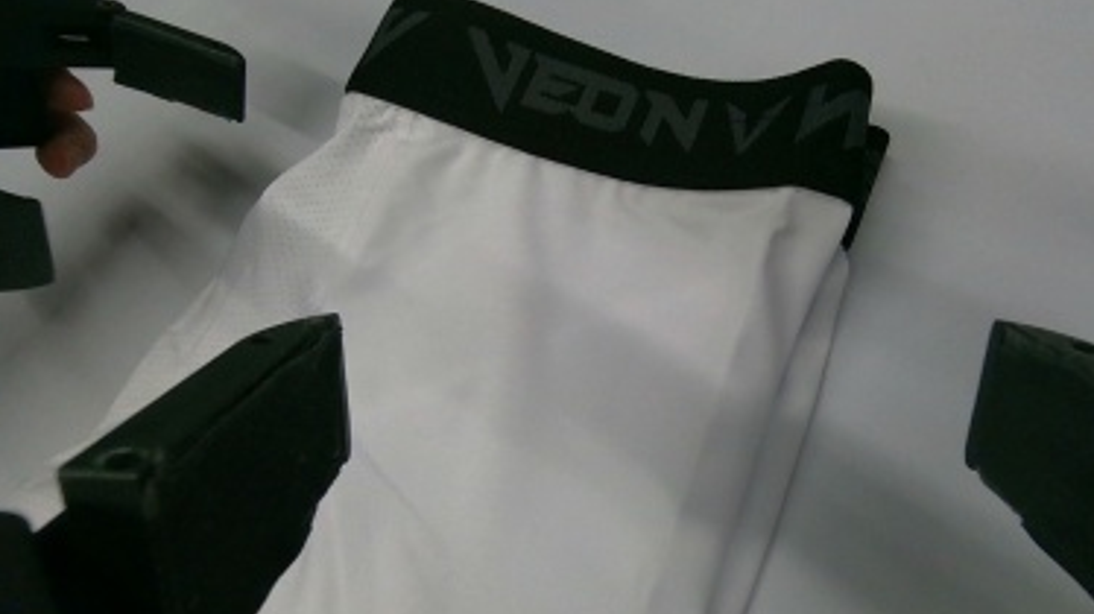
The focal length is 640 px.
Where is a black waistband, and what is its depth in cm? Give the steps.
Location: (639, 124)
Endpoints: (363, 56), (881, 146)
Size in pixels = √((881 − 363)² + (146 − 56)²) = 526 px
True size ≈ 14.8 cm
Depth = focal length × true size / size in pixels = 640 × 14.8 / 526 = 18.0 cm
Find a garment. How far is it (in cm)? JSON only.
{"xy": [560, 220], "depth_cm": 16.6}
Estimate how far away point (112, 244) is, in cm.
25.8
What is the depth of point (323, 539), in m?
0.17
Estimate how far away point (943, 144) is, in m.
0.16
